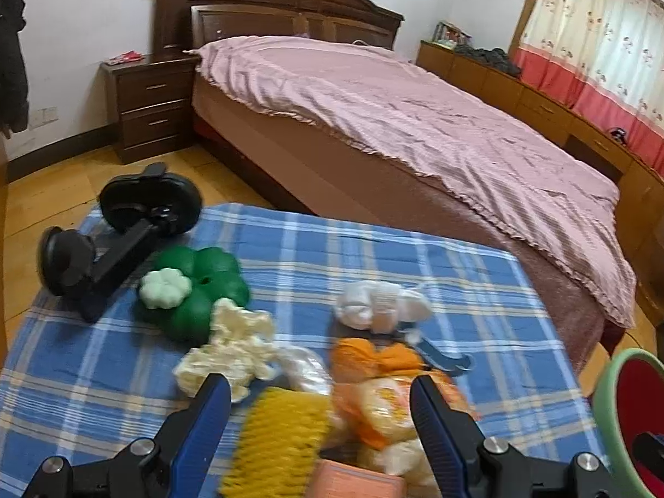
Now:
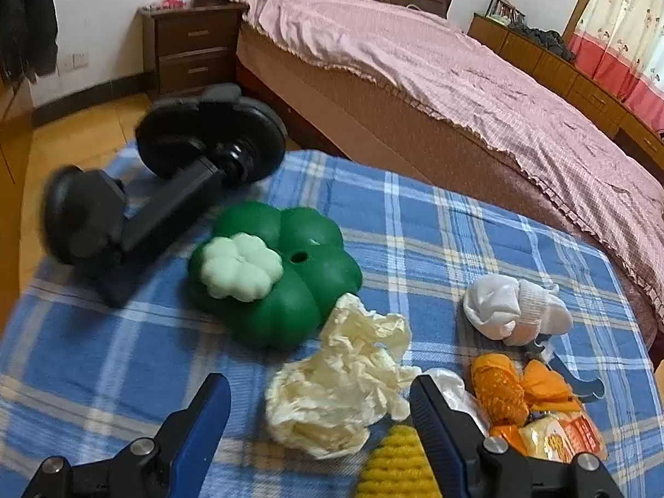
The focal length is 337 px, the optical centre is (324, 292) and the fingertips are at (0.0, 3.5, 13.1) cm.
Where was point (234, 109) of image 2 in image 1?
[163, 182]
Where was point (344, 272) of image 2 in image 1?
[236, 289]
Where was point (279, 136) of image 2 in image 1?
[196, 198]
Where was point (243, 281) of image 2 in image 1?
[164, 296]
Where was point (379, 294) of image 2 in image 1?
[268, 303]
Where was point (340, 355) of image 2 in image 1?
[219, 336]
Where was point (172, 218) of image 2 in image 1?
[124, 260]
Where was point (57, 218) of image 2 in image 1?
[50, 263]
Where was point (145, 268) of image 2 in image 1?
[110, 295]
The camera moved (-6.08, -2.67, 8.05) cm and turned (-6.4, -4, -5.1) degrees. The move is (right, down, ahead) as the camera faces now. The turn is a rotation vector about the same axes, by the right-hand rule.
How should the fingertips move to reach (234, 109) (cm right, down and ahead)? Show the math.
Match in image 1: (163, 182)
Lens distortion: too large to triangulate
Estimated depth ≈ 18.4 cm
Right of the camera ≈ -5.6 cm
Down from the camera ≈ -11.6 cm
Offset = (right, down, depth) − fingertips = (-5.6, -11.6, 18.4) − (0.0, 3.5, 13.1) = (-5.6, -15.1, 5.3) cm
If I closed now, would that point be between the fingertips? no
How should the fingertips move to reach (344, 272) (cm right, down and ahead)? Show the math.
Match in image 1: (236, 289)
Lens distortion: small
Without the rotation = (236, 289) rotated by (6.4, 4, 5.1) degrees = (262, 245)
Parallax in x = 262 − 344 = -82 px
Pixels from centre = 262 − 324 = -62 px
Depth = (focal length × move right − pixels from centre × move ahead) ÷ parallax = (337 × (-6.08) − (-62) × 8.05) ÷ (-82) = (-2048.96 − (-499.1)) ÷ (-82) = -1549.86 ÷ (-82) = 18.9 cm
Right of the camera = (x − centre x) × depth ÷ focal length = (344 − 324) × 18.9 ÷ 337 = 1.1 cm
Down from the camera = (y − centre y) × depth ÷ focal length = (272 − 292) × 18.9 ÷ 337 = -1.1 cm
Offset = (right, down, depth) − fingertips = (1.1, -1.1, 18.9) − (0.0, 3.5, 13.1) = (1.1, -4.6, 5.8) cm
If I closed now, would that point be between the fingertips? no
